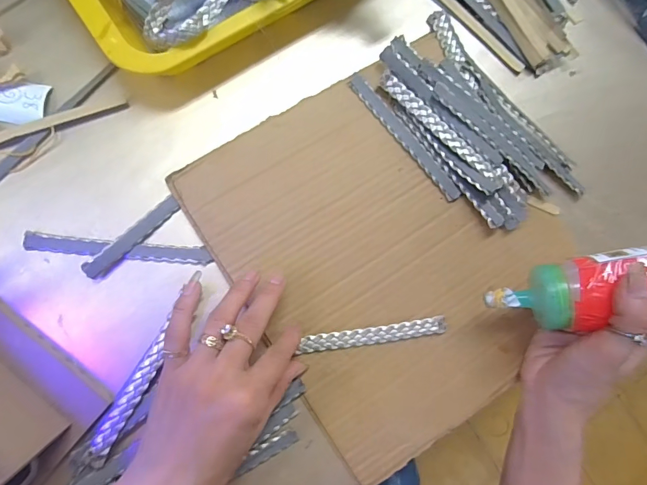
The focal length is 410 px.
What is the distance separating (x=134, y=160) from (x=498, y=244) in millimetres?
304

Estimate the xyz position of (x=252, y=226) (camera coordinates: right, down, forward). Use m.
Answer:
(-0.055, -0.013, 0.317)

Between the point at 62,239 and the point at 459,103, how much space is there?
1.067ft

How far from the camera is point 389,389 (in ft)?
1.02

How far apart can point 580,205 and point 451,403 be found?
0.21m

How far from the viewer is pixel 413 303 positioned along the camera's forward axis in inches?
12.77

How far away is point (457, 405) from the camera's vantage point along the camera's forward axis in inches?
12.54

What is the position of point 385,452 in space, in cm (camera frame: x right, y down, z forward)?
(4.7, 15.8, 30.7)

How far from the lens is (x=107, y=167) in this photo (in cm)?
31.4

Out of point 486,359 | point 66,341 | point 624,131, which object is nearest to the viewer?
point 66,341

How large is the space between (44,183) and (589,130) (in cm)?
45.8

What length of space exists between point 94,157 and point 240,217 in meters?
0.12

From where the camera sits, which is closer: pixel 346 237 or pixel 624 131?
pixel 346 237

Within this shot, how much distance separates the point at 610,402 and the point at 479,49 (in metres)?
1.15

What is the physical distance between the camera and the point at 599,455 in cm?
108.1

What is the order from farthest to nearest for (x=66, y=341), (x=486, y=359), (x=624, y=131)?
(x=624, y=131)
(x=486, y=359)
(x=66, y=341)

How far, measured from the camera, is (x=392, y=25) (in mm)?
367

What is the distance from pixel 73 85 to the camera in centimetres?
32.2

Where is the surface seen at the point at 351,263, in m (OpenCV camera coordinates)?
(0.023, 0.017, 0.326)

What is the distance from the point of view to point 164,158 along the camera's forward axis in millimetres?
324

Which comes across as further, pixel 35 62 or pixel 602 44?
pixel 602 44

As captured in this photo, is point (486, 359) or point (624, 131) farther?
point (624, 131)

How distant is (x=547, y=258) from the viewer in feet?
1.12
